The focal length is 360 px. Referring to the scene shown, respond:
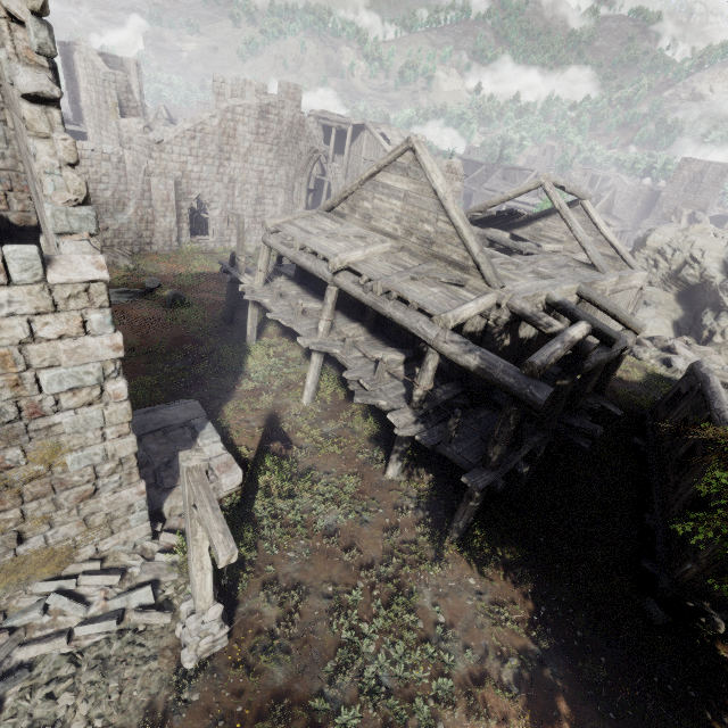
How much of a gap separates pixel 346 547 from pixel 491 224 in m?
21.1

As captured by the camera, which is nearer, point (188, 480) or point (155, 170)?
point (188, 480)

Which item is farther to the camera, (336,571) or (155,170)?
(155,170)

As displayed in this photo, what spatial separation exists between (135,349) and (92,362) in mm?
10992

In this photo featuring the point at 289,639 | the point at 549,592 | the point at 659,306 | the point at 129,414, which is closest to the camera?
the point at 129,414

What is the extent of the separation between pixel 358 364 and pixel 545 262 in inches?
396

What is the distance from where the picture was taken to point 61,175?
5188 mm

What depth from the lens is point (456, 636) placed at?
301 inches

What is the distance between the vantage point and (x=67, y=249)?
507cm

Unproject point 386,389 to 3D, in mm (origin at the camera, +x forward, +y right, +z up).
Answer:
(10516, 641, -739)

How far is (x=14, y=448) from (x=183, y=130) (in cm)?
2480

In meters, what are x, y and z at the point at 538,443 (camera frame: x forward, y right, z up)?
(9.60, 4.61, -2.09)

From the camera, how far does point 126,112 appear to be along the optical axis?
2784 centimetres

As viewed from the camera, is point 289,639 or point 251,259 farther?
point 251,259

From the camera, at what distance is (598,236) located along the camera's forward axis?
19.8m

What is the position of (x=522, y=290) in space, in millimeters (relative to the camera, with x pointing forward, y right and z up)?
(10555, 4601, 2127)

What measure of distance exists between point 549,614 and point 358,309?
10558mm

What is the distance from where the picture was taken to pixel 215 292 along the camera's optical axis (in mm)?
21000

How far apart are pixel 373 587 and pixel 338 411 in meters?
6.34

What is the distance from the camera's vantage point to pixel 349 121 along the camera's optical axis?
3472cm

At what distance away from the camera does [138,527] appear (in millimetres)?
7742

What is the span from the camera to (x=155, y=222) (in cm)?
2445

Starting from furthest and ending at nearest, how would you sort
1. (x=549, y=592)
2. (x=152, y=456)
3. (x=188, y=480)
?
(x=152, y=456) > (x=549, y=592) > (x=188, y=480)
